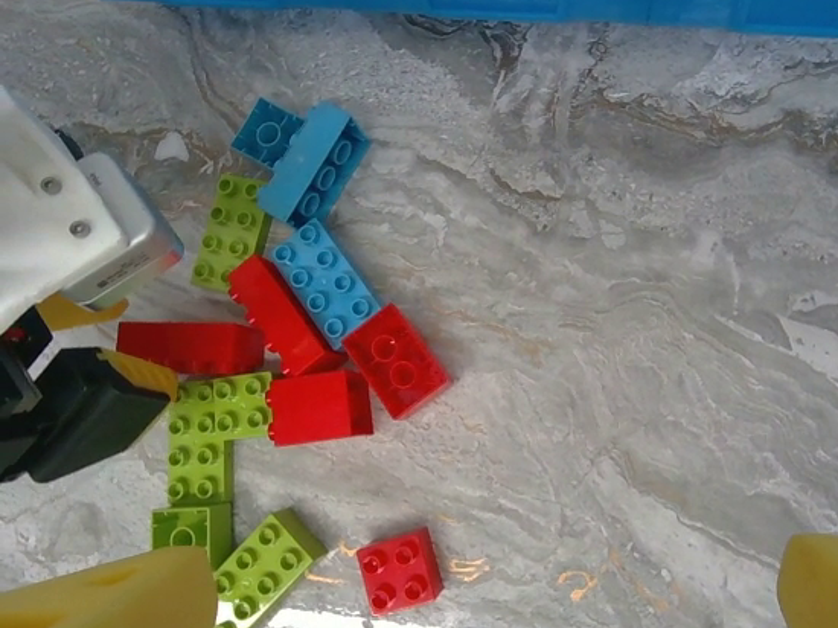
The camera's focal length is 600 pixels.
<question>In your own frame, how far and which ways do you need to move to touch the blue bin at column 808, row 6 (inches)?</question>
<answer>Right: 5.6 inches / up: 3.8 inches / forward: 9.1 inches.</answer>
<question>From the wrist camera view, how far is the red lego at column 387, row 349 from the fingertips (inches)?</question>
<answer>Around 8.1 inches.</answer>
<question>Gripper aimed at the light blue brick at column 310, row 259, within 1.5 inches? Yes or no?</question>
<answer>No.</answer>
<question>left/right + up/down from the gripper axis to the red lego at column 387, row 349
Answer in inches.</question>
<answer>Left: 2.0 inches / down: 2.1 inches.</answer>
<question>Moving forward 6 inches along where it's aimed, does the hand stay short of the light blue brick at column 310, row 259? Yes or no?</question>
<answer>Yes.</answer>
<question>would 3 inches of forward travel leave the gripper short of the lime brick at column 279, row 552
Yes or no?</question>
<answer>Yes.</answer>
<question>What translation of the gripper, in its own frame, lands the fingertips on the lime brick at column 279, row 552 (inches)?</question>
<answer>Left: 4.0 inches / down: 5.5 inches / forward: 5.7 inches.</answer>
